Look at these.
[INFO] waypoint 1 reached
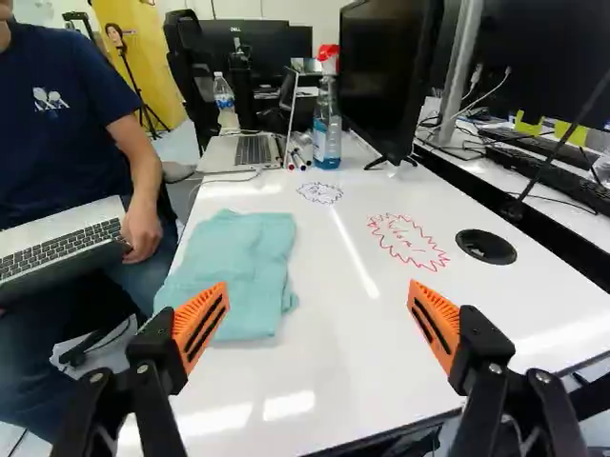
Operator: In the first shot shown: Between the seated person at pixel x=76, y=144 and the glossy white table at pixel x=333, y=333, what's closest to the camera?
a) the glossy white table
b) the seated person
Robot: a) the glossy white table
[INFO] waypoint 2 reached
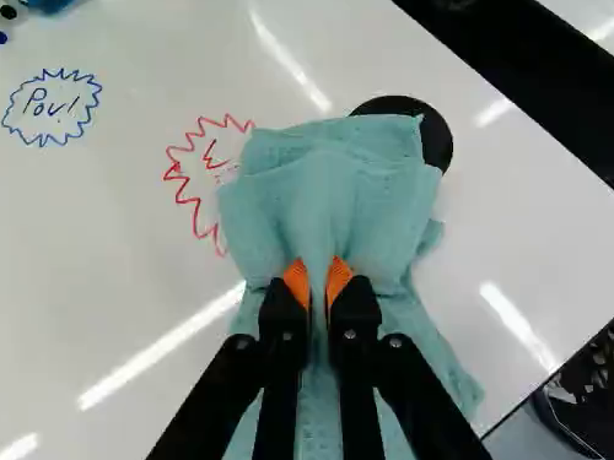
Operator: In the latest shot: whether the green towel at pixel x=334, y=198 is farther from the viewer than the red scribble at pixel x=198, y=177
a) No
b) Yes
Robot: a) No
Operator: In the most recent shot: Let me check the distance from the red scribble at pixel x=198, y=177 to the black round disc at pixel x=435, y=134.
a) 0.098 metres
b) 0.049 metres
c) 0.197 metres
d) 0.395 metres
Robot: c) 0.197 metres
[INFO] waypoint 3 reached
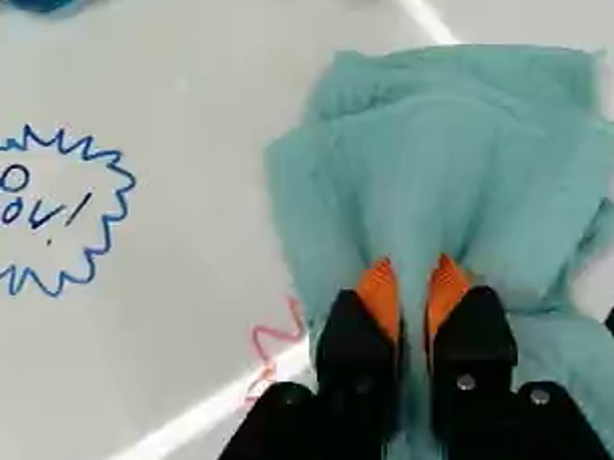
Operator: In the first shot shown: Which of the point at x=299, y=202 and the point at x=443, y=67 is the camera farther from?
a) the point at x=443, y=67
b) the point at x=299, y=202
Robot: a) the point at x=443, y=67
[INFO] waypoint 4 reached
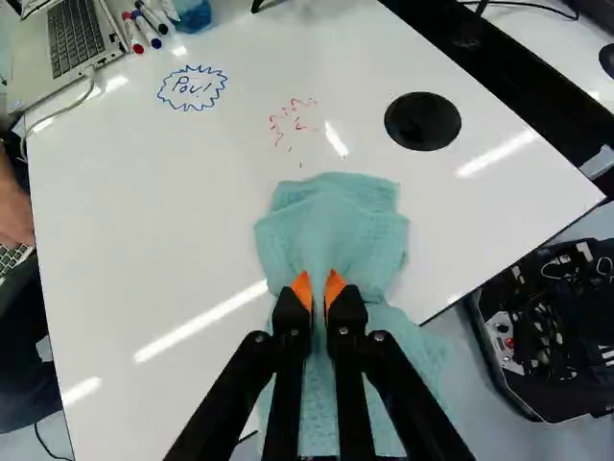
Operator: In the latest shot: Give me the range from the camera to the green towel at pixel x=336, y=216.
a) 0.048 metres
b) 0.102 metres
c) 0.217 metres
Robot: c) 0.217 metres
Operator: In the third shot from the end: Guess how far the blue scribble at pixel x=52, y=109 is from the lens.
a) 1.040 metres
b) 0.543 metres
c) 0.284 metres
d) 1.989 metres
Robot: c) 0.284 metres
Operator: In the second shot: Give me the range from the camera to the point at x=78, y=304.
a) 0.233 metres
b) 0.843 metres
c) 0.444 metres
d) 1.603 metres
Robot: a) 0.233 metres
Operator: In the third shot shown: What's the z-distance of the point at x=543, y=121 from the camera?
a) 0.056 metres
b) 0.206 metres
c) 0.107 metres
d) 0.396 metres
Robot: b) 0.206 metres
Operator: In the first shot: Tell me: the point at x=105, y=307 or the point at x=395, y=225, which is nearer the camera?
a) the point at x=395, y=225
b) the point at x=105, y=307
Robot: a) the point at x=395, y=225
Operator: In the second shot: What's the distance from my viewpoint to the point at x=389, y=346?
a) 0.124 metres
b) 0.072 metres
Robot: a) 0.124 metres
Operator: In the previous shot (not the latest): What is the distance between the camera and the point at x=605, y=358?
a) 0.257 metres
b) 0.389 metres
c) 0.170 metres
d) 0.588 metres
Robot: c) 0.170 metres
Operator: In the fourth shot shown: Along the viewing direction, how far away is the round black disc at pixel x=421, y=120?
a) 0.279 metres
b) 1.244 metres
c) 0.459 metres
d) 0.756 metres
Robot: a) 0.279 metres
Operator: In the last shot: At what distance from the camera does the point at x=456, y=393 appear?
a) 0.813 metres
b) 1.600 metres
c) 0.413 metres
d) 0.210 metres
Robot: a) 0.813 metres
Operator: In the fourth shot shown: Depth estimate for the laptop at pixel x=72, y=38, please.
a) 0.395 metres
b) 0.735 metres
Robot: a) 0.395 metres
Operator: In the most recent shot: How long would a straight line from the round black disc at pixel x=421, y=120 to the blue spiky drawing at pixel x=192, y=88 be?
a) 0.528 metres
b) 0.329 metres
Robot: b) 0.329 metres
